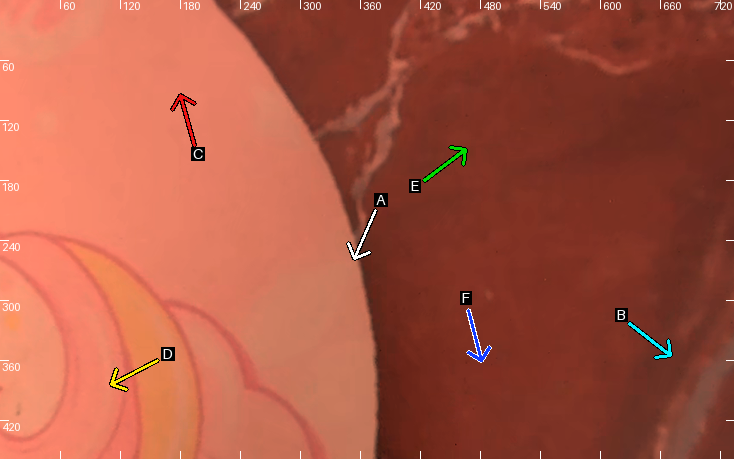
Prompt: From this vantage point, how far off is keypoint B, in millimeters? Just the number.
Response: 98

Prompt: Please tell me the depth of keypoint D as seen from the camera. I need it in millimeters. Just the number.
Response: 91

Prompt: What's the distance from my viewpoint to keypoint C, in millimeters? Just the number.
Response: 95

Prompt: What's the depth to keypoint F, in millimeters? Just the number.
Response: 97

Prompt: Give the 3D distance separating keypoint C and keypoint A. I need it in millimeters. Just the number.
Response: 38

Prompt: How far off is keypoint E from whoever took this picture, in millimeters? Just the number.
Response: 99

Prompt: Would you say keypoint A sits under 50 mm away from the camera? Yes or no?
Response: no

